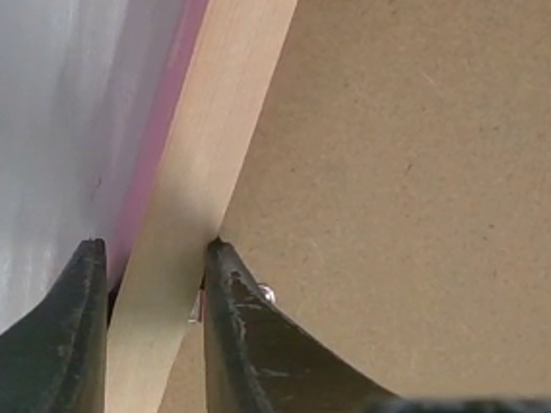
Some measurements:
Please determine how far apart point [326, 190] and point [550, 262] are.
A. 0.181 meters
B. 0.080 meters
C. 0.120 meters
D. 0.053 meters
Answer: D.
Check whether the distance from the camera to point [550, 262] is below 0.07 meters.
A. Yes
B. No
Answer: B.
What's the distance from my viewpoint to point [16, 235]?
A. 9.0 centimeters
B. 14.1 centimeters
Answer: B.
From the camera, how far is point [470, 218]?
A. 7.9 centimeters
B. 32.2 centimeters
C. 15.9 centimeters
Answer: C.
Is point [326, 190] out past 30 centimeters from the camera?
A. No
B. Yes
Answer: A.
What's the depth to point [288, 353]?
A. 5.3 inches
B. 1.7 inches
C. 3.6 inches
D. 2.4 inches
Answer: C.
